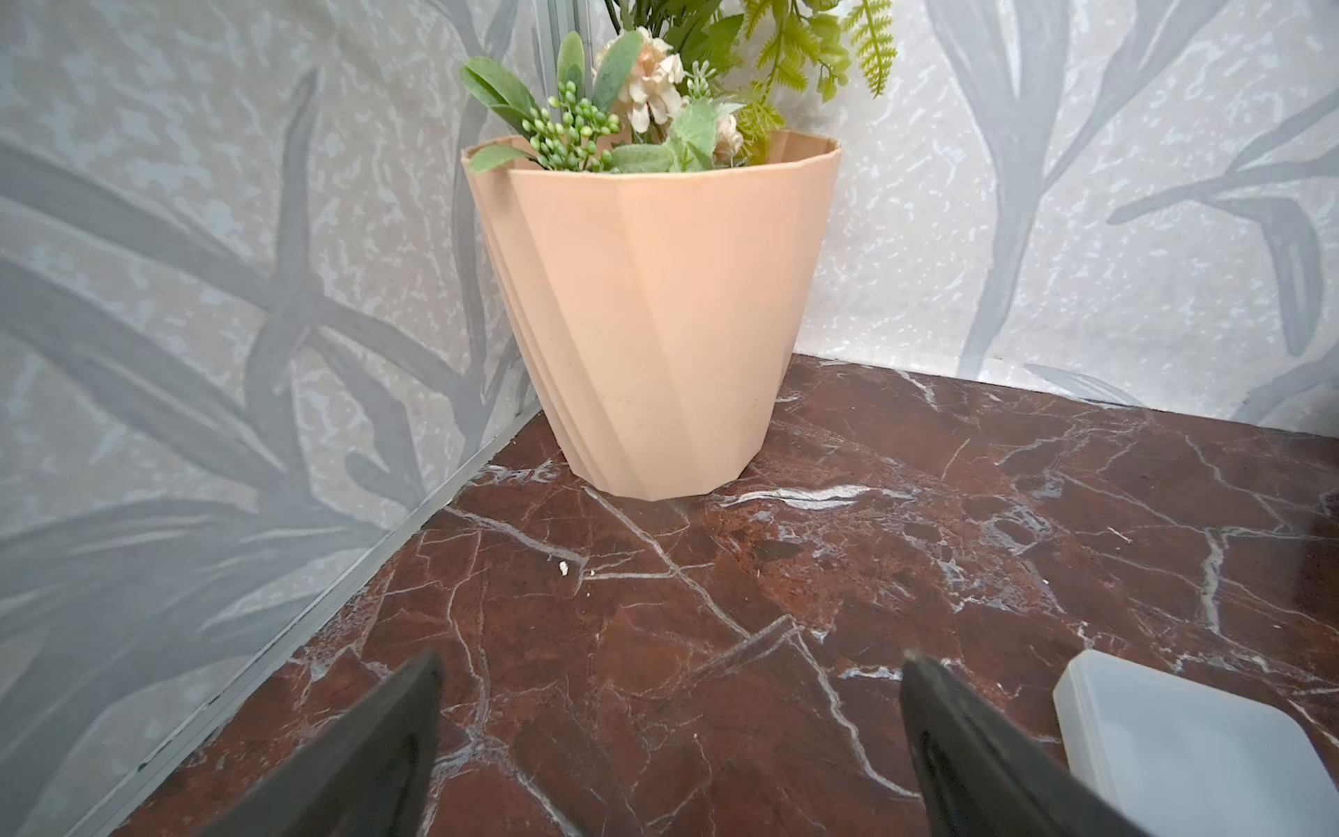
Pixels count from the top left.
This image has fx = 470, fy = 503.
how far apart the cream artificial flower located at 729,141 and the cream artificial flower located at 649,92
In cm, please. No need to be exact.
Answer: They're about 4 cm apart.
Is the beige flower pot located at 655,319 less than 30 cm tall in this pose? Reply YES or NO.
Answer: YES
